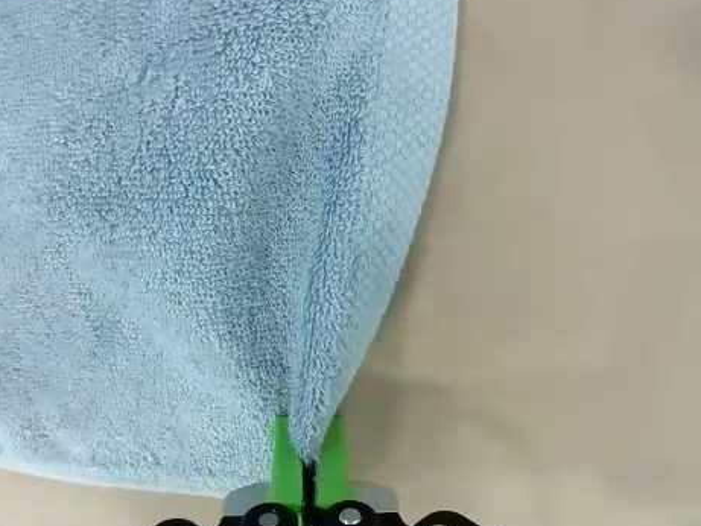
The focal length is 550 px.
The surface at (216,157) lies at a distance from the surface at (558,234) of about 0.089 meters.
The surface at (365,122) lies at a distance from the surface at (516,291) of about 0.059 meters.
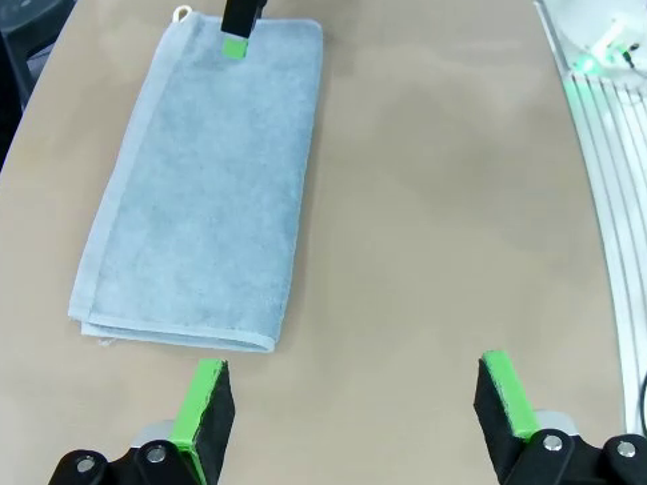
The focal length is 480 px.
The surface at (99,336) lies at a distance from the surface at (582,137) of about 0.684 meters.
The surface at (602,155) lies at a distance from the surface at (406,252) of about 0.446 meters.
